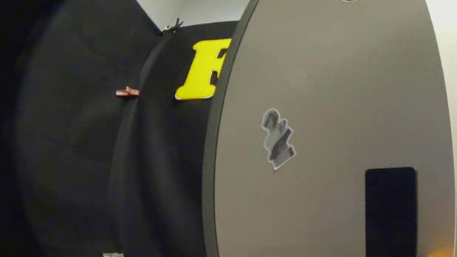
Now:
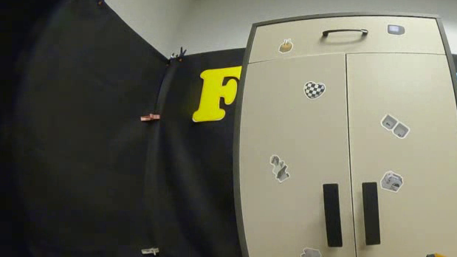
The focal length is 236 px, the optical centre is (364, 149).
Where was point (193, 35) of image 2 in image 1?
[193, 13]
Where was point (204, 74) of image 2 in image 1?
[197, 45]
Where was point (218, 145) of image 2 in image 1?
[201, 129]
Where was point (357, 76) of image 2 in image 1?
[429, 11]
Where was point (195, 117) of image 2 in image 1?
[178, 93]
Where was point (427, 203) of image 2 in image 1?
out of view
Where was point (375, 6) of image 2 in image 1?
out of view
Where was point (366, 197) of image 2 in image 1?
out of view
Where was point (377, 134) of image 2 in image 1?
out of view
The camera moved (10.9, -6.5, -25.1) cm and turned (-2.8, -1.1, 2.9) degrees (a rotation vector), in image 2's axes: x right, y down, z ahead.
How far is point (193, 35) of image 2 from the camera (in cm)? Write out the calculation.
Match in image 1: (193, 13)
Lens distortion: too large to triangulate
Estimated depth ≈ 127.4 cm
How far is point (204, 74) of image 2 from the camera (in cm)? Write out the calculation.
Match in image 1: (197, 45)
Lens distortion: too large to triangulate
Estimated depth ≈ 99.6 cm
